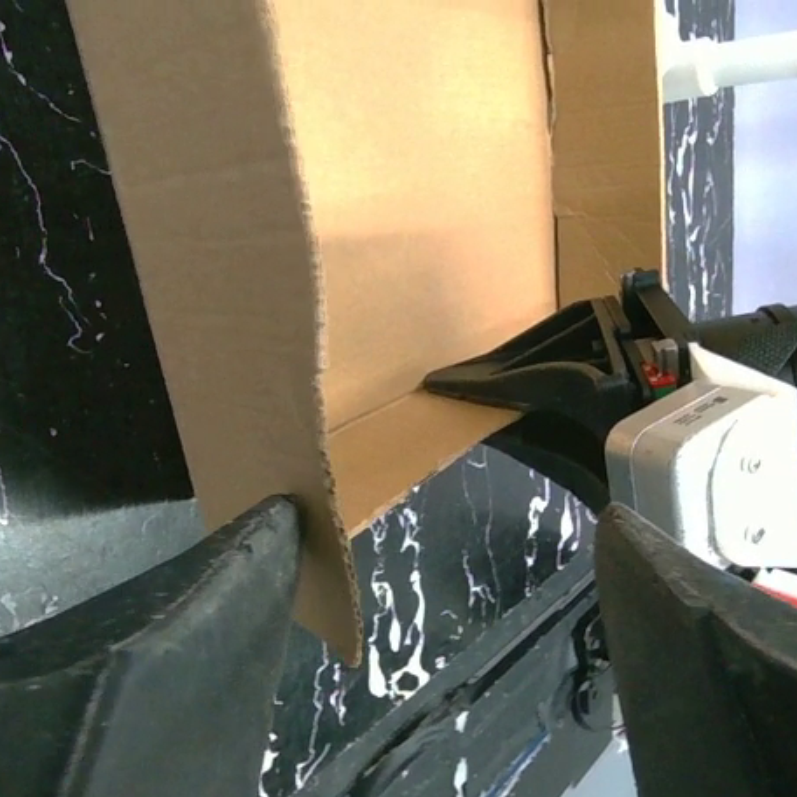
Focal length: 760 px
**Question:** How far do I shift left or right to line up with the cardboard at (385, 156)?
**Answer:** left by 2.6 centimeters

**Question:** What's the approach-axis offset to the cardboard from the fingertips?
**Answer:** approximately 19.4 centimeters

